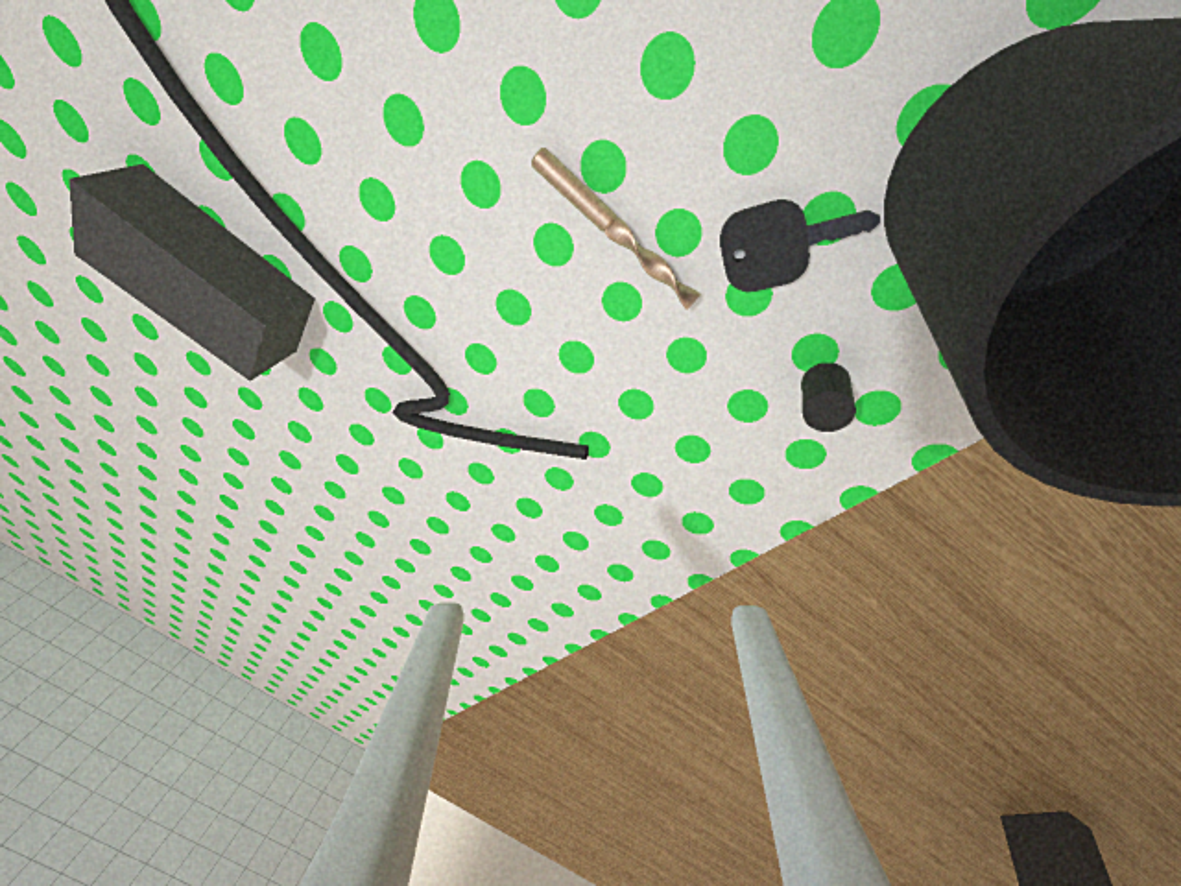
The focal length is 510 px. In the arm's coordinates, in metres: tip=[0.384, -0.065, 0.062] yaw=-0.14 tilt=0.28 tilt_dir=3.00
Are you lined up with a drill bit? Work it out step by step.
Drill bit: at (608, 222)
Spot straight below the gripper: (678, 365)
Gap right in the picture ≈ -0.029 m
Gap up in the picture ≈ 0.055 m
Picture right, in the arm's axes = (cos(yaw), sin(yaw)) = (cos(-0.14), sin(-0.14)) = (0.990, -0.140)
Picture up, in the arm's axes = (-sin(yaw), cos(yaw)) = (0.140, 0.990)
Move = gap right · picture right + gap up · picture up = -0.029 · (0.990, -0.140) + 0.055 · (0.140, 0.990) = (-0.021, 0.059) m
Goal = tip + move = (0.384, -0.065) + (-0.021, 0.059) = (0.363, -0.006) m
Distance to move = √((-0.021)² + 0.059²) = 0.063 m
Lined up (within 0.02 m)? 0.063 ≥ 0.02, so no
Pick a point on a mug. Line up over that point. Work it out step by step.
Mug: at (1087, 285)
Spot straight below the gripper: (678, 365)
Gap right in the picture ≈ 0.108 m
Gap up in the picture ≈ 0.050 m
Picture right, in the arm's axes = (cos(yaw), sin(yaw)) = (cos(-0.14), sin(-0.14)) = (0.990, -0.140)
Picture up, in the arm's axes = (-sin(yaw), cos(yaw)) = (0.140, 0.990)
Move = gap right · picture right + gap up · picture up = 0.108 · (0.990, -0.140) + 0.050 · (0.140, 0.990) = (0.114, 0.034) m
Goal = tip + move = (0.384, -0.065) + (0.114, 0.034) = (0.498, -0.031) m
Distance to move = √(0.114² + 0.034²) = 0.119 m
Lined up before the move (within 0.02 m)? 0.119 ≥ 0.02, so no
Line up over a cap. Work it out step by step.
Cap: at (827, 397)
Spot straight below the gripper: (678, 365)
Gap right in the picture ≈ 0.052 m
Gap up in the picture ≈ 0.007 m (measured in the arm's xy plane; from this camera angle, the point appears below the landing spot)
Picture right, in the arm's axes = (cos(yaw), sin(yaw)) = (cos(-0.14), sin(-0.14)) = (0.990, -0.140)
Picture up, in the arm's axes = (-sin(yaw), cos(yaw)) = (0.140, 0.990)
Move = gap right · picture right + gap up · picture up = 0.052 · (0.990, -0.140) + 0.007 · (0.140, 0.990) = (0.052, 0.000) m
Goal = tip + move = (0.384, -0.065) + (0.052, 0.000) = (0.436, -0.065) m
Distance to move = √(0.052² + 0.000²) = 0.052 m
Lined up before the move (within 0.02 m)? 0.052 ≥ 0.02, so no
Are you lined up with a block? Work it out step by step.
Block: at (187, 268)
Spot straight below the gripper: (678, 365)
Gap right in the picture ≈ -0.198 m
Gap up in the picture ≈ 0.030 m
Picture right, in the arm's axes = (cos(yaw), sin(yaw)) = (cos(-0.14), sin(-0.14)) = (0.990, -0.140)
Picture up, in the arm's axes = (-sin(yaw), cos(yaw)) = (0.140, 0.990)
Move = gap right · picture right + gap up · picture up = -0.198 · (0.990, -0.140) + 0.030 · (0.140, 0.990) = (-0.192, 0.057) m
Goal = tip + move = (0.384, -0.065) + (-0.192, 0.057) = (0.192, -0.008) m
Distance to move = √((-0.192)² + 0.057²) = 0.200 m
Lined up (within 0.02 m)? 0.200 ≥ 0.02, so no
